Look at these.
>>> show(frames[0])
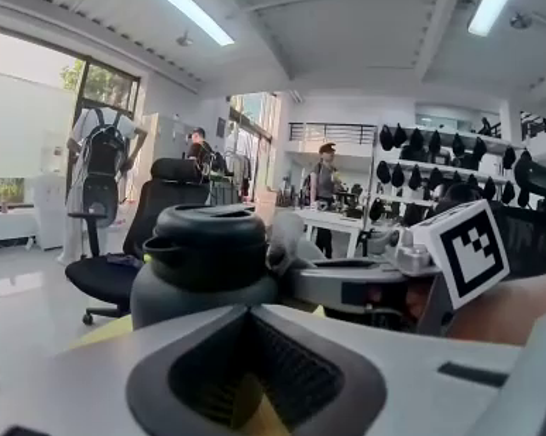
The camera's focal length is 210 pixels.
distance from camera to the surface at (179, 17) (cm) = 180
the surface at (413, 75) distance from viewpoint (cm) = 250
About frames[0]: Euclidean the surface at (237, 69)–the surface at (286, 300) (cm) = 409
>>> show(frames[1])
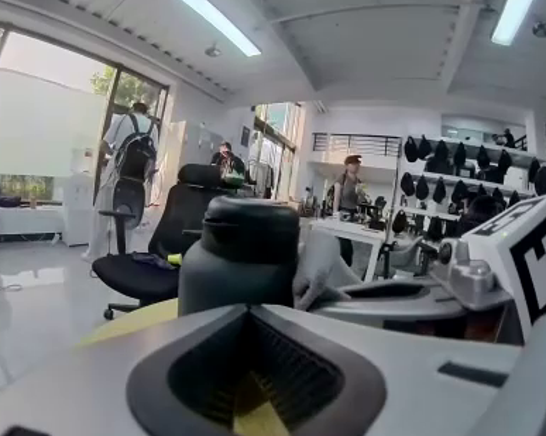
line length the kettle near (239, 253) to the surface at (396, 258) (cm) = 191
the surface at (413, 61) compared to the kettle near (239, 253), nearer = kettle near (239, 253)
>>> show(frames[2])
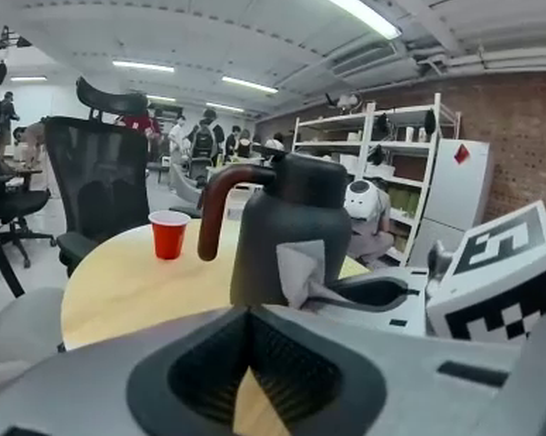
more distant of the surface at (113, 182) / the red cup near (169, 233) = surface at (113, 182)
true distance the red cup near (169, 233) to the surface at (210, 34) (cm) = 388
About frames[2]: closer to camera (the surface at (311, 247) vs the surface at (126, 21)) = surface at (311, 247)
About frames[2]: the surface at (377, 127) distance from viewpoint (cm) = 268
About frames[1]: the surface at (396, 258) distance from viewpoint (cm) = 171
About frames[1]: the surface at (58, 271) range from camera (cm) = 139
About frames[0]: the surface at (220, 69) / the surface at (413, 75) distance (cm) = 317
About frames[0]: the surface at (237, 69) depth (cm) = 322
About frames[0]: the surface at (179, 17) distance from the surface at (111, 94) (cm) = 165
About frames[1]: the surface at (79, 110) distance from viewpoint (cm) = 202
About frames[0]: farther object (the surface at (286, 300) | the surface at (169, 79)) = surface at (169, 79)
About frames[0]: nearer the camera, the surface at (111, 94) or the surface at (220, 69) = surface at (111, 94)
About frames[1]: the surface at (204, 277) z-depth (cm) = 17
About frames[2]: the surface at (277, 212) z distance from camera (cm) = 21
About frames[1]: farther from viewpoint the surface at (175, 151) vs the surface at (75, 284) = surface at (175, 151)
